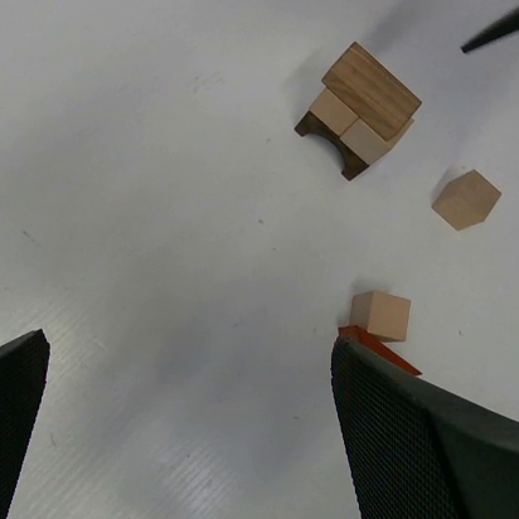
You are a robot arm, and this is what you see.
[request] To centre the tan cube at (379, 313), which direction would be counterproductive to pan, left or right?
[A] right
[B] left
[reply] B
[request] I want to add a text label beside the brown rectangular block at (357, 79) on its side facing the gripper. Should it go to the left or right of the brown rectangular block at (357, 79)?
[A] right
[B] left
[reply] B
